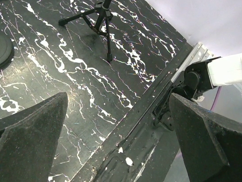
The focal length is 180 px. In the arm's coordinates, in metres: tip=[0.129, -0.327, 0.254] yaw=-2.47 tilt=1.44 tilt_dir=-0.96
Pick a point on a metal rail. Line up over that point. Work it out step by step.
Metal rail: pixel (150, 115)
Spot straight below the gripper: (68, 145)
Error right in the image ~ 0.190 m
Error up in the image ~ 0.084 m
Image right, in the arm's axes = (cos(yaw), sin(yaw)) = (cos(-2.47), sin(-2.47)) = (-0.783, -0.622)
Image up, in the arm's axes = (-sin(yaw), cos(yaw)) = (0.622, -0.783)
Move = error right * image right + error up * image up = 0.190 * (-0.783, -0.622) + 0.084 * (0.622, -0.783) = (-0.097, -0.184) m
Target = tip + move = (0.129, -0.327) + (-0.097, -0.184) = (0.032, -0.511) m
Length of the move = sqrt((-0.097)**2 + (-0.184)**2) = 0.208 m
Lined up already (within 0.02 m)? 0.208 >= 0.02, so no
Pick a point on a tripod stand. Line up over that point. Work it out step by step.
Tripod stand: pixel (102, 10)
Spot straight below the gripper: (68, 145)
Error right in the image ~ 0.015 m
Error up in the image ~ 0.279 m
Image right, in the arm's axes = (cos(yaw), sin(yaw)) = (cos(-2.47), sin(-2.47)) = (-0.783, -0.622)
Image up, in the arm's axes = (-sin(yaw), cos(yaw)) = (0.622, -0.783)
Move = error right * image right + error up * image up = 0.015 * (-0.783, -0.622) + 0.279 * (0.622, -0.783) = (0.162, -0.228) m
Target = tip + move = (0.129, -0.327) + (0.162, -0.228) = (0.291, -0.555) m
Length of the move = sqrt(0.162**2 + (-0.228)**2) = 0.280 m
Lined up already (within 0.02 m)? 0.280 >= 0.02, so no
